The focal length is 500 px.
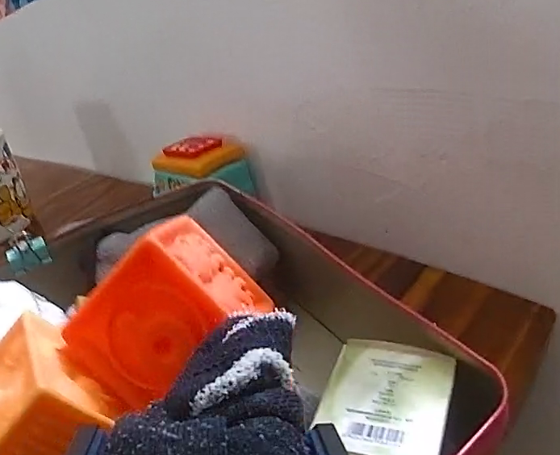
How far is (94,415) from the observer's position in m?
0.134

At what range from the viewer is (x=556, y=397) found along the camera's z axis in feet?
0.868

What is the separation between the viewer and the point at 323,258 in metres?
0.225

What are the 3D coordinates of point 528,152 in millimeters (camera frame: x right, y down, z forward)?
(126, -42, 227)

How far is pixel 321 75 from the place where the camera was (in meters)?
0.294

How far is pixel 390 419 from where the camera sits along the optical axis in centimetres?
14.9

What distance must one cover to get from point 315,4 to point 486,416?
0.232 meters

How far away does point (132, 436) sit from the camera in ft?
0.308

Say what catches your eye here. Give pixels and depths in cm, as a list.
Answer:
- small binder clip (27,252): 26.5 cm
- pale green packet (385,405): 15.4 cm

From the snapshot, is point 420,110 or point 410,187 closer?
point 420,110

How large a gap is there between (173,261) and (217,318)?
0.023 m

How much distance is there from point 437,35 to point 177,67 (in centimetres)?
22.0

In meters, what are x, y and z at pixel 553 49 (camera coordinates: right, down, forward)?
(0.128, -0.086, 0.194)

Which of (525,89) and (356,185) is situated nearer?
(525,89)

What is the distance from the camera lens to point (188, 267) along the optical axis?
159 mm

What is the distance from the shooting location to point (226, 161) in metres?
0.360

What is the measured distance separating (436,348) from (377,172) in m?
0.151

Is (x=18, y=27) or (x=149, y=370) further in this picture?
(x=18, y=27)
